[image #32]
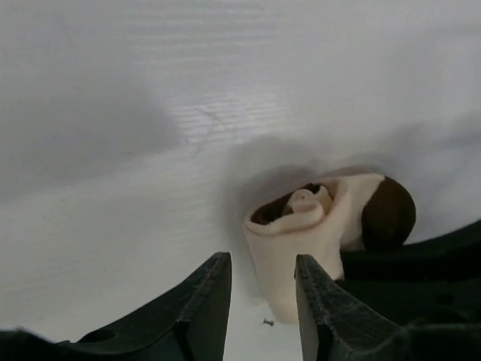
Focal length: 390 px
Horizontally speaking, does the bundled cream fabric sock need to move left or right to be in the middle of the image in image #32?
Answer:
left
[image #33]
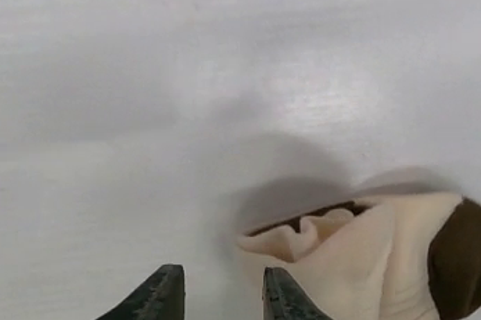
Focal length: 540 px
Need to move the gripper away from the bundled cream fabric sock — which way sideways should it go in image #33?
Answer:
left
